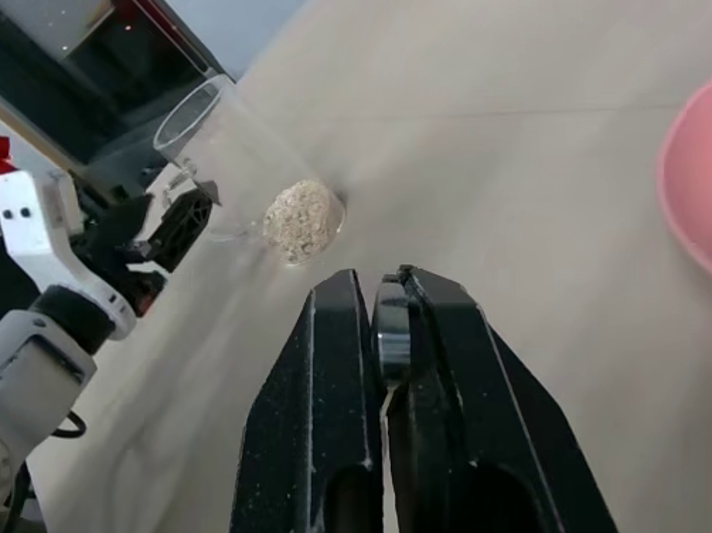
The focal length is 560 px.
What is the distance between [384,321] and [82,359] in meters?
0.290

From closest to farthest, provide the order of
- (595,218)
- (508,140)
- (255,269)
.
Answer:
(595,218) < (508,140) < (255,269)

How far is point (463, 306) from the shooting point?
79mm

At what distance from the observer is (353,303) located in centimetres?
8.0

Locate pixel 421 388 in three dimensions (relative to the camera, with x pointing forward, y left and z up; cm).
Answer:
(6.9, -0.8, -1.5)

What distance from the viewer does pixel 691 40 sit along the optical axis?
0.954 ft

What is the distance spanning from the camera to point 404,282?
0.290ft

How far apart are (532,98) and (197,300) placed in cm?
27.6

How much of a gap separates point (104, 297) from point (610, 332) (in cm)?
26.5

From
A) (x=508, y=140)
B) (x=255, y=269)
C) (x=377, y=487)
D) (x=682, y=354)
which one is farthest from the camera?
(x=255, y=269)

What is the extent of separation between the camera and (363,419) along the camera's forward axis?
62 mm

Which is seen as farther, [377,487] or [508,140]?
[508,140]

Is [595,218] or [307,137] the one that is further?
[307,137]

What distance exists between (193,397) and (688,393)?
0.267 meters

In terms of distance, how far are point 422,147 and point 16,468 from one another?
0.300 metres

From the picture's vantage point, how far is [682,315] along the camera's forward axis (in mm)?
206

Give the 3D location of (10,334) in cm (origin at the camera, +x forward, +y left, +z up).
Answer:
(28.7, 18.4, -3.6)

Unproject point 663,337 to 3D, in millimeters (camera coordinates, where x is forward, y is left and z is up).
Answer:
(206, -109, -25)

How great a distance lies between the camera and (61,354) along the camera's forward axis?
30.0 centimetres

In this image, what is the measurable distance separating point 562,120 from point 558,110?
0.010 meters

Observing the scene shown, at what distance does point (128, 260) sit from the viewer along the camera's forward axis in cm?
33.4

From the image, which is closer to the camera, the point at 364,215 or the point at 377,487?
the point at 377,487

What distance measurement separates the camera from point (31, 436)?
28.5cm
